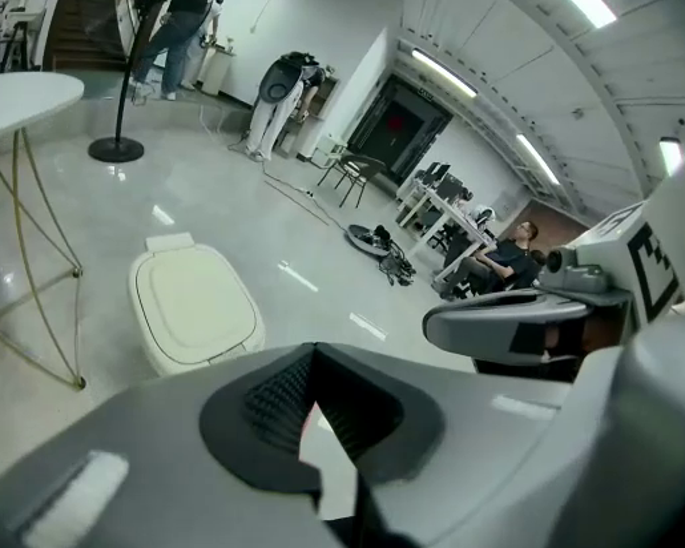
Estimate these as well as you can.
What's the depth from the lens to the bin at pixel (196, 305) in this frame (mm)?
about 301 millimeters
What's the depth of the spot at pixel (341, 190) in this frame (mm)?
about 2703 millimeters
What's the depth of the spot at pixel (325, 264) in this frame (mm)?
about 1332 millimeters
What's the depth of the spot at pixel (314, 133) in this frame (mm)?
about 2475 millimeters
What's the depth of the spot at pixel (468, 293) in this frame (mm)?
about 2330 millimeters
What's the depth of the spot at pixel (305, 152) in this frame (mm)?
about 2678 millimeters
